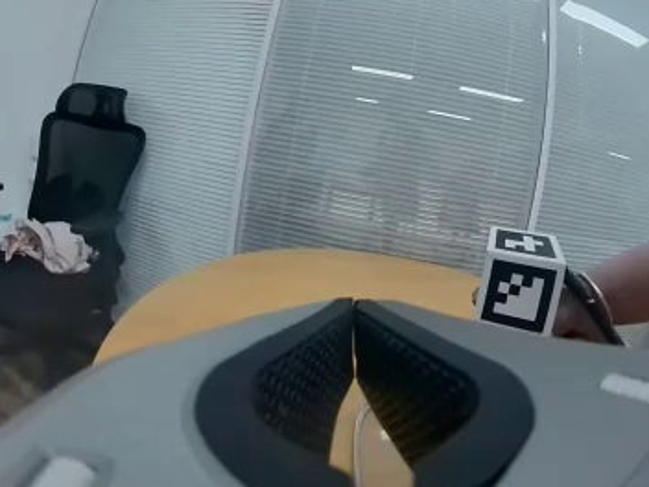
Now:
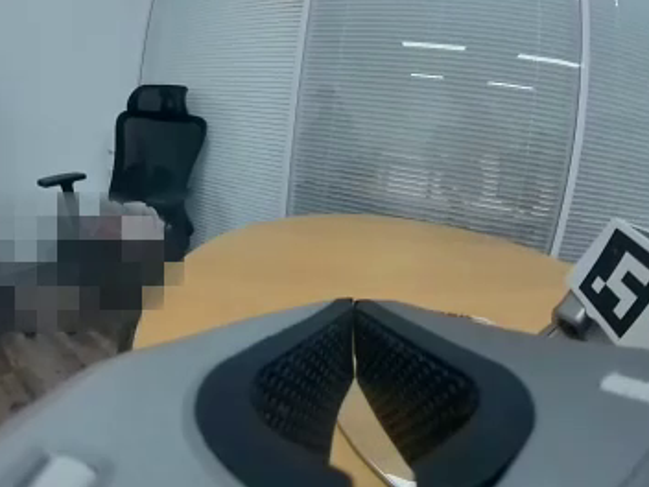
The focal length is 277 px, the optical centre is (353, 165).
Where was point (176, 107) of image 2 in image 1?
[112, 113]
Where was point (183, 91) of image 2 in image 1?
[122, 94]
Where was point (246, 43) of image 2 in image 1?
[198, 50]
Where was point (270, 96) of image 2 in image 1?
[220, 111]
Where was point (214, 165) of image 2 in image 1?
[152, 183]
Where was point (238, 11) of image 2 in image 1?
[194, 14]
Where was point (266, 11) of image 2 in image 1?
[225, 18]
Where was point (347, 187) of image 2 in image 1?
[303, 216]
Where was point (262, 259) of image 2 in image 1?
[221, 313]
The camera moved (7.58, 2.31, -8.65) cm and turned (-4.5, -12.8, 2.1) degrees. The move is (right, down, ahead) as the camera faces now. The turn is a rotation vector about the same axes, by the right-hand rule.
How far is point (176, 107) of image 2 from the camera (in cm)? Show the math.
Match in image 1: (112, 113)
Lens distortion: too large to triangulate
Depth by eye ≈ 122.4 cm
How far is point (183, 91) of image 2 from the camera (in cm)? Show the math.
Match in image 1: (122, 94)
Lens distortion: too large to triangulate
Depth by eye ≈ 121.8 cm
